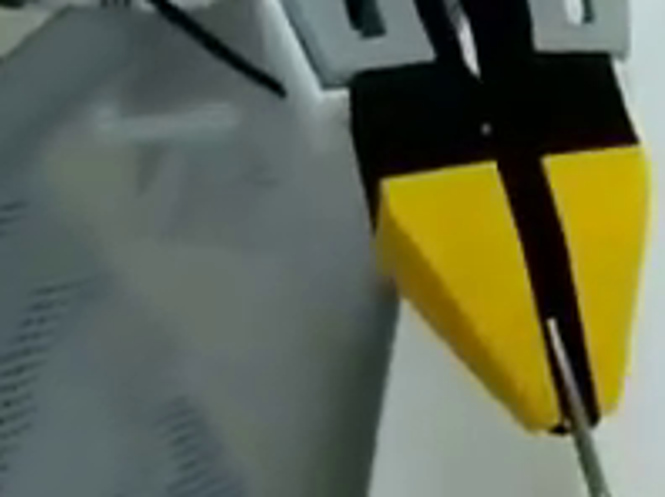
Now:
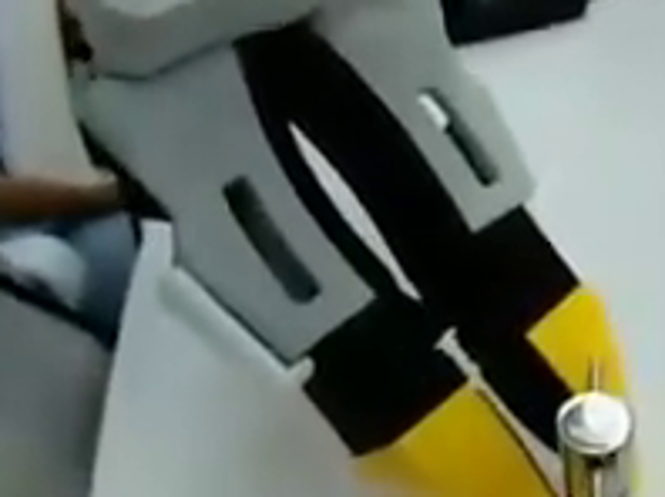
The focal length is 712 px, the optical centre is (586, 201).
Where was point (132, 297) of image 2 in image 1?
hidden
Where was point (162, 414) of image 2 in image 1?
hidden
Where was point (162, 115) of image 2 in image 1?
moved
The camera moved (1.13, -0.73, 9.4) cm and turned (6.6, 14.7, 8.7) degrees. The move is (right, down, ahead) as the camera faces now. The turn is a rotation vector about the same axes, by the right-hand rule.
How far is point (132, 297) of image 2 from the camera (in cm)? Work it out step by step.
Match in image 1: hidden, so can't triangulate
Depth: about 23.5 cm
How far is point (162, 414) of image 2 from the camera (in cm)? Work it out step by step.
Match in image 1: hidden, so can't triangulate
Depth: about 19.1 cm
